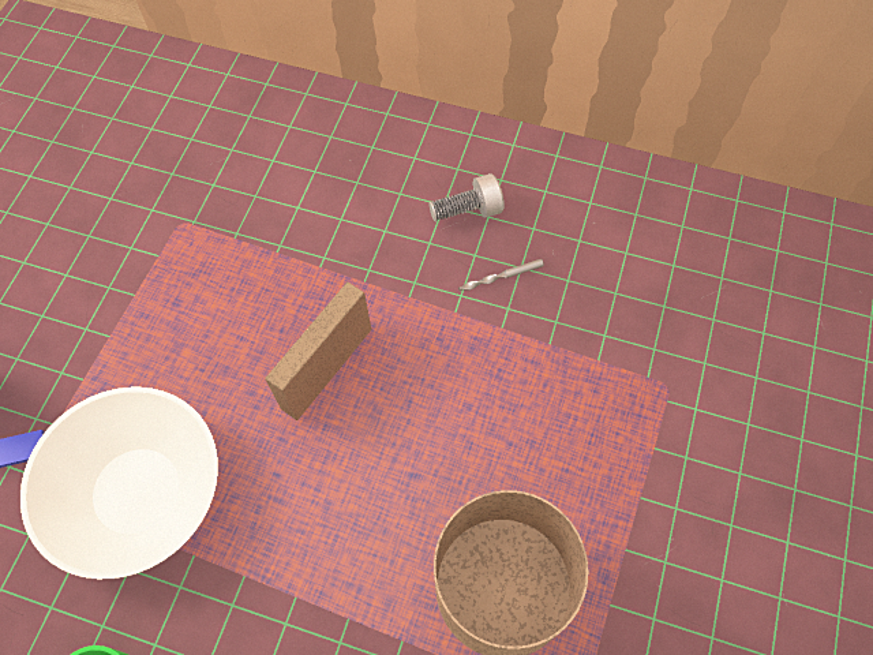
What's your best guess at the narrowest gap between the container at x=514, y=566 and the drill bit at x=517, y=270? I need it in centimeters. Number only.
20.8
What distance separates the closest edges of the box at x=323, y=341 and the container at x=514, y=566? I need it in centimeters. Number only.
16.5
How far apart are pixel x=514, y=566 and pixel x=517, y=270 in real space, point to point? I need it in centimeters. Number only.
26.4
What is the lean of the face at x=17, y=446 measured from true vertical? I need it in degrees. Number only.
90
